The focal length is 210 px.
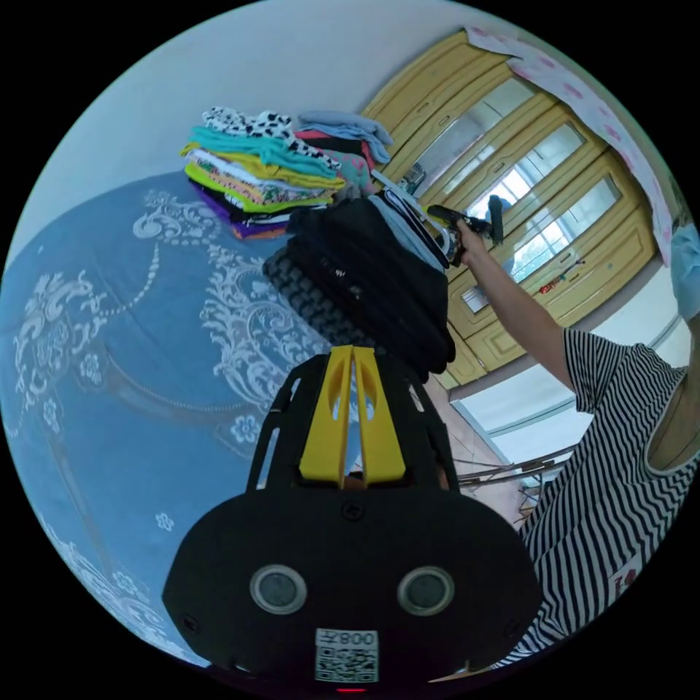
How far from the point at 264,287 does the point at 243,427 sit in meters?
0.405

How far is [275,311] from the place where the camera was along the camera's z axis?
0.560 m

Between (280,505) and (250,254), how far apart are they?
74.7 centimetres

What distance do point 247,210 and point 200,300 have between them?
1.075 feet

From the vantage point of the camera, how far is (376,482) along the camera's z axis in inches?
2.39

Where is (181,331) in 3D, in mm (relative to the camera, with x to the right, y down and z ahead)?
(-421, -60, 400)

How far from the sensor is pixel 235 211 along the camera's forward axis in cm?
52.0

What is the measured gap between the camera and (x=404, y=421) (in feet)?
0.253

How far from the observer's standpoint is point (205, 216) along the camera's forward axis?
0.549 meters

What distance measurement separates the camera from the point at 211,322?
0.453 metres

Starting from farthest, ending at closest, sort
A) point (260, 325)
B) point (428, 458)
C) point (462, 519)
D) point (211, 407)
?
point (260, 325)
point (211, 407)
point (428, 458)
point (462, 519)

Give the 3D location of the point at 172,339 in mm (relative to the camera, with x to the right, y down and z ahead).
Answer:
(-433, -39, 380)

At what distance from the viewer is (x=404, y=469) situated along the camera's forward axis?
0.203ft

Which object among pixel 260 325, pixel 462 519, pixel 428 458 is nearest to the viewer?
pixel 462 519

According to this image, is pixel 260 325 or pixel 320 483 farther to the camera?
pixel 260 325

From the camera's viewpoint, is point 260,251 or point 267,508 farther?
point 260,251

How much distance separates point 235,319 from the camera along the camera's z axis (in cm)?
49.1

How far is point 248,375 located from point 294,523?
47.3cm

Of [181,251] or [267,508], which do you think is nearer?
[267,508]

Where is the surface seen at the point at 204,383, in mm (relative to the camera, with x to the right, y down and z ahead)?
(-333, 62, 391)

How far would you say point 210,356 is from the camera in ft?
1.383

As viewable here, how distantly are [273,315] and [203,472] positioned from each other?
0.434 metres

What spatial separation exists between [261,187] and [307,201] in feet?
0.789
